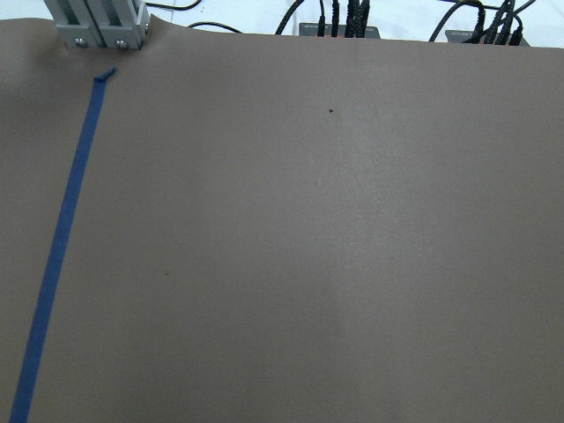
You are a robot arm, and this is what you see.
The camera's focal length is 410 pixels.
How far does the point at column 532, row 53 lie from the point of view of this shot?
roughly 36.0 cm

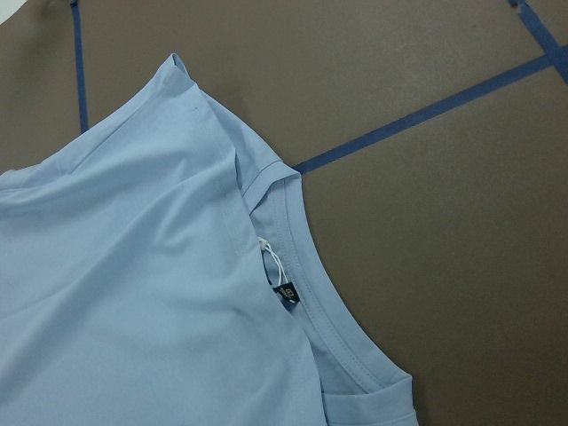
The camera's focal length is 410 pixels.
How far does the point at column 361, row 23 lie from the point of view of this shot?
roughly 34.3 cm

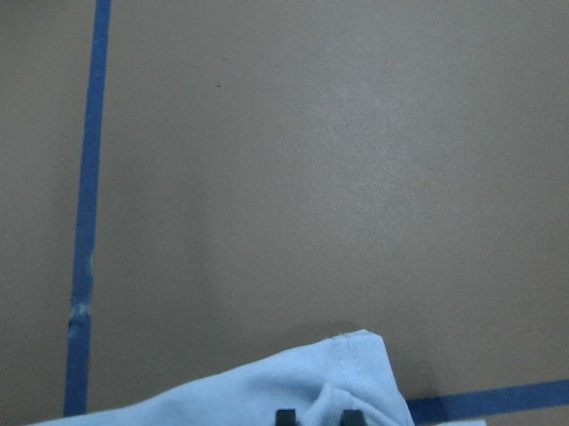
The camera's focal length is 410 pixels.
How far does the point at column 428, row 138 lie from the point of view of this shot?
roughly 23.2 cm

